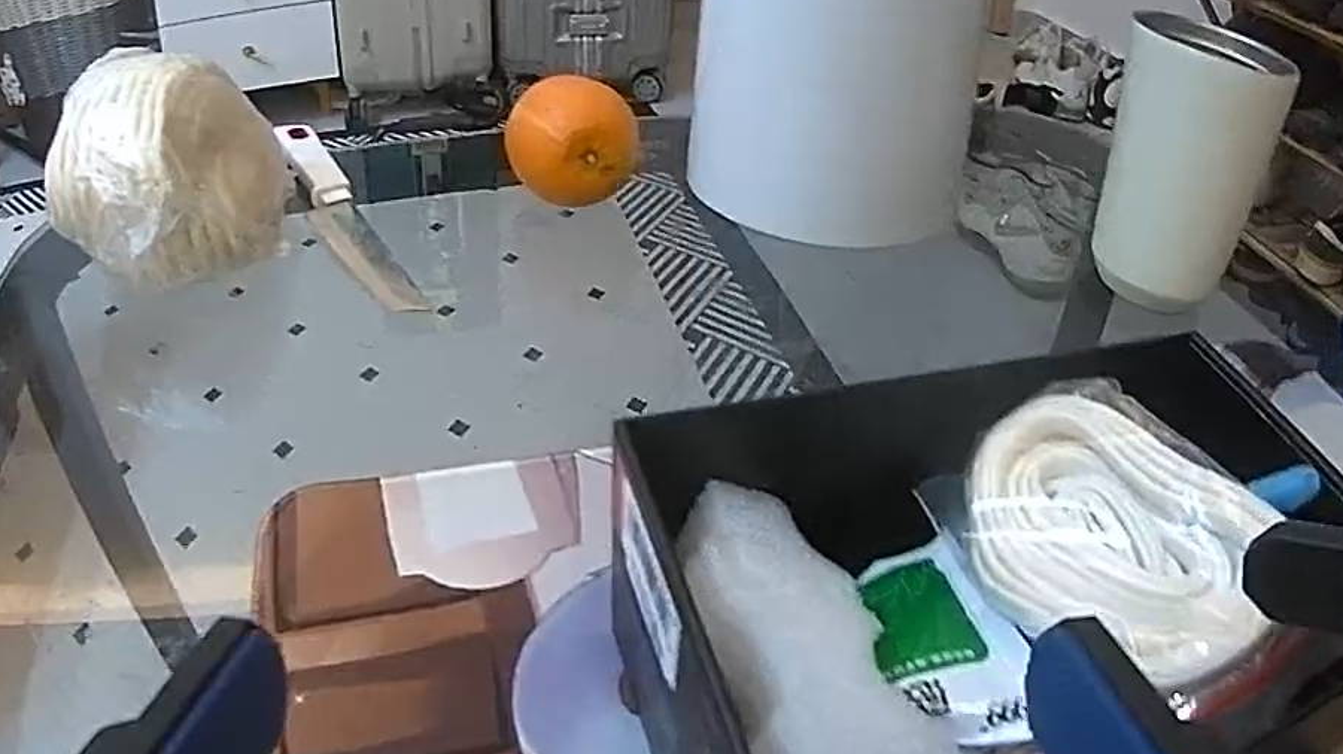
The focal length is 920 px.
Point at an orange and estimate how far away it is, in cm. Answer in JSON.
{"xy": [573, 137], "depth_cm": 41.1}
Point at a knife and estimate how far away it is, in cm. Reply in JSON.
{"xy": [354, 224], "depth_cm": 42.8}
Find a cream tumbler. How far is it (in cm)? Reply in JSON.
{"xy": [1188, 172], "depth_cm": 35.3}
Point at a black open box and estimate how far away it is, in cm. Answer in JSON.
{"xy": [667, 566], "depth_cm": 16.9}
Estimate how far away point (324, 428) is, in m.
0.31
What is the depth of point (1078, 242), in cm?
44.8
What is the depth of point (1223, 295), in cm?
41.4
